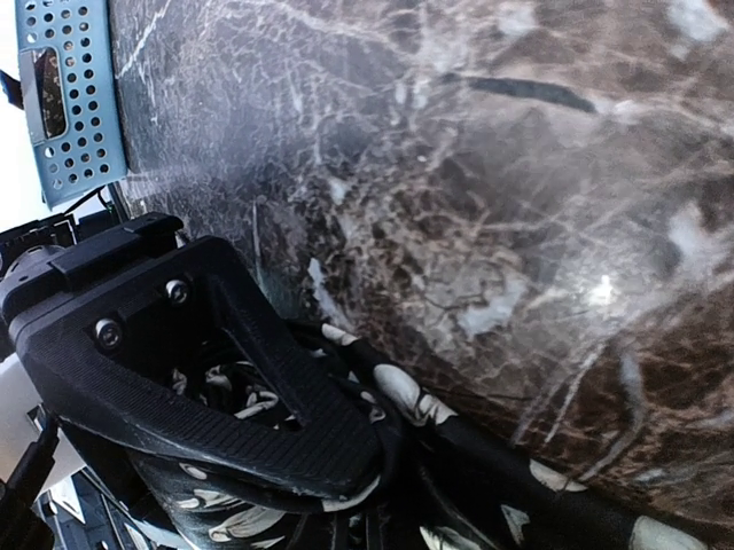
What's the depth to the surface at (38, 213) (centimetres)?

~53.9 centimetres

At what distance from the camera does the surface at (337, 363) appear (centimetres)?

~9.1 centimetres

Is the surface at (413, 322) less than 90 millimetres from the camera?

yes

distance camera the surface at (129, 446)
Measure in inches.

~2.7 inches

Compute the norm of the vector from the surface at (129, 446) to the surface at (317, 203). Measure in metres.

~0.067 metres

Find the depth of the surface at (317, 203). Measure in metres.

~0.083 metres

